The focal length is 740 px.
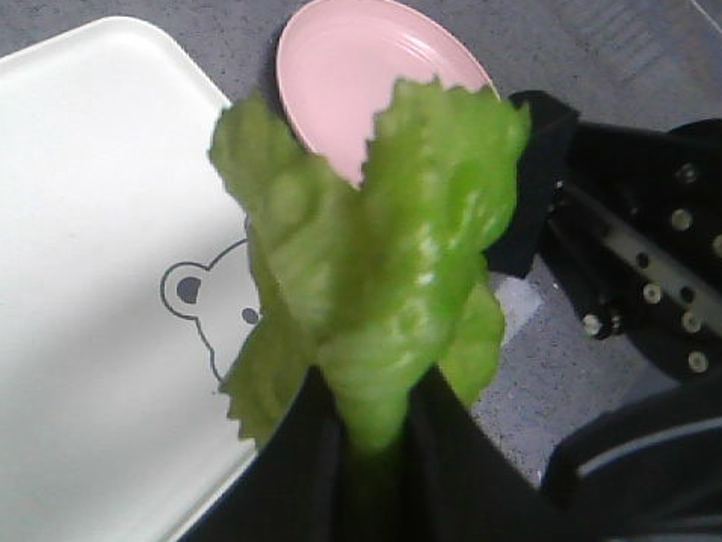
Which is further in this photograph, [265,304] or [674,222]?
[674,222]

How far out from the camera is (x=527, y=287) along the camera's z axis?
0.562m

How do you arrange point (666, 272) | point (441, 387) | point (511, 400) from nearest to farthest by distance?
point (441, 387) → point (666, 272) → point (511, 400)

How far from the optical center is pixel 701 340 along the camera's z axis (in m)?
0.188

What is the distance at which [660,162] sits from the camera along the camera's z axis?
190mm

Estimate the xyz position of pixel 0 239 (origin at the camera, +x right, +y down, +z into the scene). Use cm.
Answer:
(-18.9, -1.7, 39.6)

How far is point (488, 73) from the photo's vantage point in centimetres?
65.2

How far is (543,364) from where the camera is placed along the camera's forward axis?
21.18 inches

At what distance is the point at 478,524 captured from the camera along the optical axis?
75 mm

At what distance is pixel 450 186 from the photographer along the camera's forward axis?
10.9cm

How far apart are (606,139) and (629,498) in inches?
3.96

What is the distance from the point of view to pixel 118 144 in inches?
17.66

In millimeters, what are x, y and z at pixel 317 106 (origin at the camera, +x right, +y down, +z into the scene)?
(-31, -118, 529)

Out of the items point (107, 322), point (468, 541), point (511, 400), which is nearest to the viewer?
point (468, 541)

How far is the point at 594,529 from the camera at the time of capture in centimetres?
13.5

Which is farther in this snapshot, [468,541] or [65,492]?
[65,492]

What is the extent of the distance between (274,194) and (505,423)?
420mm

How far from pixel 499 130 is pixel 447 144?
0.013 metres

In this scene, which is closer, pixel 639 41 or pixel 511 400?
pixel 511 400

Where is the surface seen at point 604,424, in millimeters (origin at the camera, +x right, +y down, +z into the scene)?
(41, 26, 128)

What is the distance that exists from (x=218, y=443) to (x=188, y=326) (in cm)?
6.6

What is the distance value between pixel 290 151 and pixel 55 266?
12.82 inches

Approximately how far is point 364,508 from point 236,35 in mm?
483
